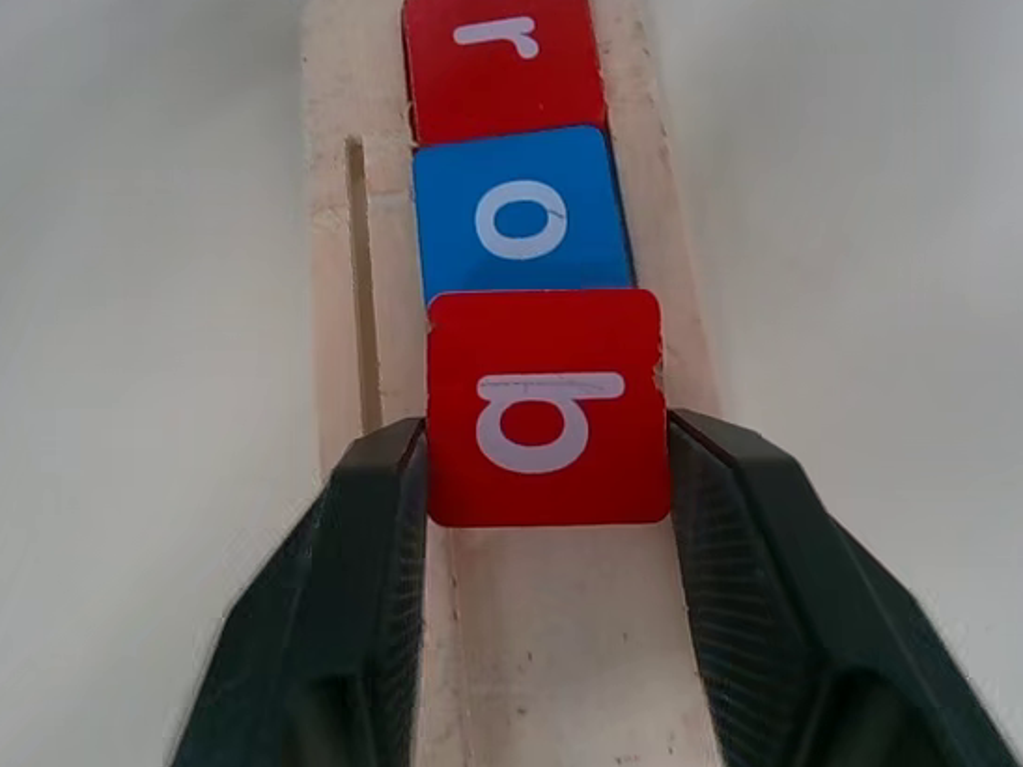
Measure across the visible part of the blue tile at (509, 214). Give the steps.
Actual span ≈ 3.0 cm
Opposite edges: (419, 222), (618, 205)
Apparent span = √((618 − 419)² + (222 − 205)²) = 200 px
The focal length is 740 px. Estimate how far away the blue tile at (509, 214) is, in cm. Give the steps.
Depth = focal length × actual span / apparent span = 740 × 3.0 / 200 = 11.1 cm
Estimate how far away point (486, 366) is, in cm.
9.7
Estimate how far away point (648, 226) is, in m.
0.12
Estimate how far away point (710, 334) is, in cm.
12.6
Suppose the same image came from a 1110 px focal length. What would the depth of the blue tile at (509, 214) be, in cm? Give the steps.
Depth = focal length × actual span / apparent span = 1110 × 3.0 / 200 = 16.6 cm
